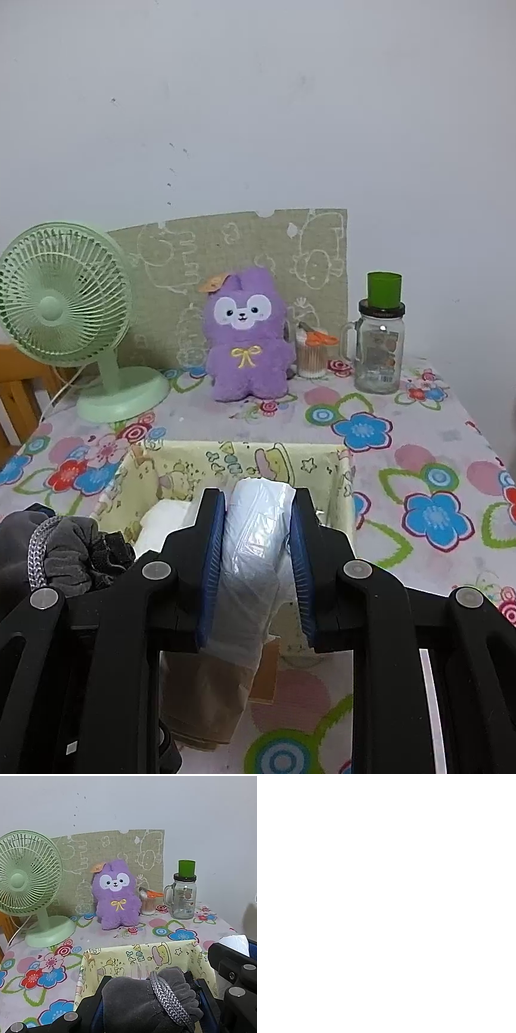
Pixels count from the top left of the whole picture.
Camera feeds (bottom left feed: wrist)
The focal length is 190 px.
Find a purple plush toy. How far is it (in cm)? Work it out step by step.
Location: (117, 895)
Edges: (95, 899), (135, 891)
Size in pixels = √((135 − 95)² + (899 − 891)²) = 41 px
Real size ≈ 12.5 cm
Depth = focal length × real size / size in pixels = 190 × 12.5 / 41 = 57.9 cm
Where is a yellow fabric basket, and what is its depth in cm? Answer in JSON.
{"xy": [120, 960], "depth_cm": 31.4}
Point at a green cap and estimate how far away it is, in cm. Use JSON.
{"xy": [186, 868], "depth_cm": 53.1}
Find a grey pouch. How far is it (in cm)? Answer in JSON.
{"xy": [141, 1028], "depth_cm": 7.7}
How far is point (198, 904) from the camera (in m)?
0.722
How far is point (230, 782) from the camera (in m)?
0.525
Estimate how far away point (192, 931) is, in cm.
54.3
